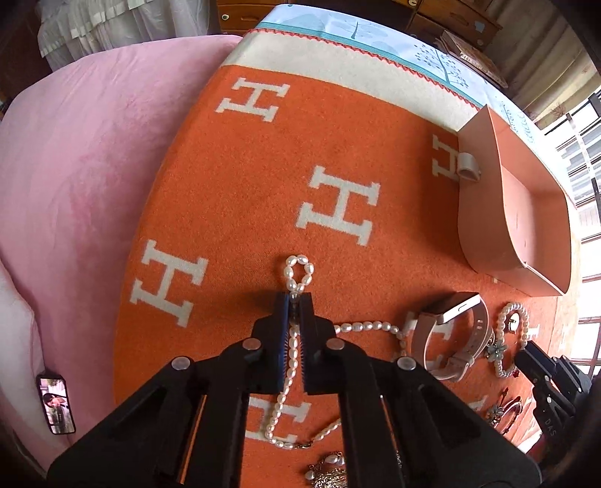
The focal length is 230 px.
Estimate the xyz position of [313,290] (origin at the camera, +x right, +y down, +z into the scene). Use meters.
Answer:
(0.011, 0.032, 0.131)

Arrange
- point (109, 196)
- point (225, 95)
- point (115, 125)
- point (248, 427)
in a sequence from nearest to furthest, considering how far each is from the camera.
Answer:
point (248, 427)
point (225, 95)
point (109, 196)
point (115, 125)

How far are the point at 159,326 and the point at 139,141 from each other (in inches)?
12.23

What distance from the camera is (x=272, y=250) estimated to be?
0.134 m

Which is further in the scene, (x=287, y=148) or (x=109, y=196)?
(x=109, y=196)

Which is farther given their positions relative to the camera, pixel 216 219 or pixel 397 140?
pixel 397 140

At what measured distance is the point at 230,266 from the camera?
130mm

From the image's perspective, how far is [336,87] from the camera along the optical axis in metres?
0.165

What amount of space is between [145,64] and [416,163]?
1.812 feet

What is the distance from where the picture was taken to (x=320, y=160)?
0.486 ft

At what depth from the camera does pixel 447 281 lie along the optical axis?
137mm

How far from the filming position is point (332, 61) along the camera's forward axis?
0.173 meters

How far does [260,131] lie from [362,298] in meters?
0.130

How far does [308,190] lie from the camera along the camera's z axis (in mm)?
143

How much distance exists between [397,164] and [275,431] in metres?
0.205

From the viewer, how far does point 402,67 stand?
0.182 meters

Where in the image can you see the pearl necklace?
[299, 268]

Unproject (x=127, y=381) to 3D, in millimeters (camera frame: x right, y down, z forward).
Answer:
(-120, 105, 107)

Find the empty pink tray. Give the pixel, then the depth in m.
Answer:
(485, 210), 0.117 m
